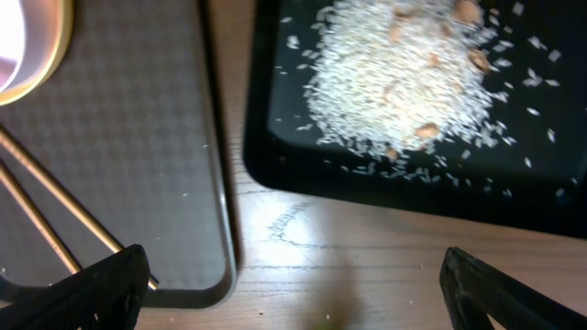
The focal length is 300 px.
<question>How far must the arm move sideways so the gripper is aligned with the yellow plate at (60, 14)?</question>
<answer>Close to 171 mm to the left.</answer>
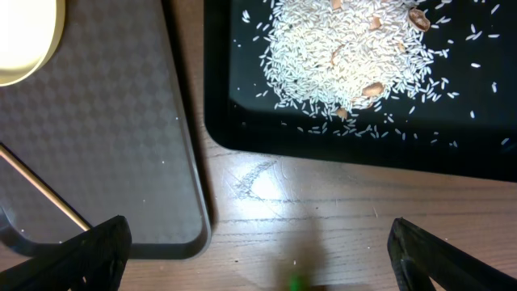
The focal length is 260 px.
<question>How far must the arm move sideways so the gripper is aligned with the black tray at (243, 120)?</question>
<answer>Close to 13 mm to the left.</answer>
